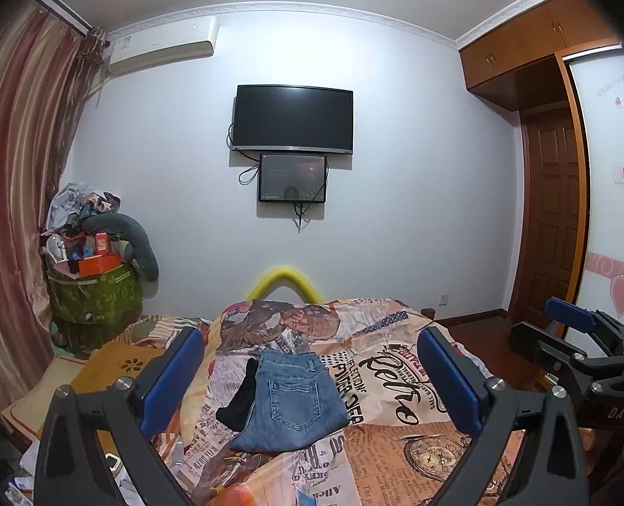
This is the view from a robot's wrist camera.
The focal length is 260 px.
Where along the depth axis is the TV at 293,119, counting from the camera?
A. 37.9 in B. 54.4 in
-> B. 54.4 in
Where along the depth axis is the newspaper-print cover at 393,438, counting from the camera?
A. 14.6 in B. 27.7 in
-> A. 14.6 in
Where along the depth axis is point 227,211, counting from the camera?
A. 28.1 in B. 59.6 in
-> B. 59.6 in
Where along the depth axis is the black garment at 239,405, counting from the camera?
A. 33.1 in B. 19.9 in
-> B. 19.9 in
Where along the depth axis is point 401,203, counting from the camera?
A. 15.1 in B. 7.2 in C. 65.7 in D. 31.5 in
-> C. 65.7 in
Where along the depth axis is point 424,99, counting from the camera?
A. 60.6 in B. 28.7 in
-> A. 60.6 in
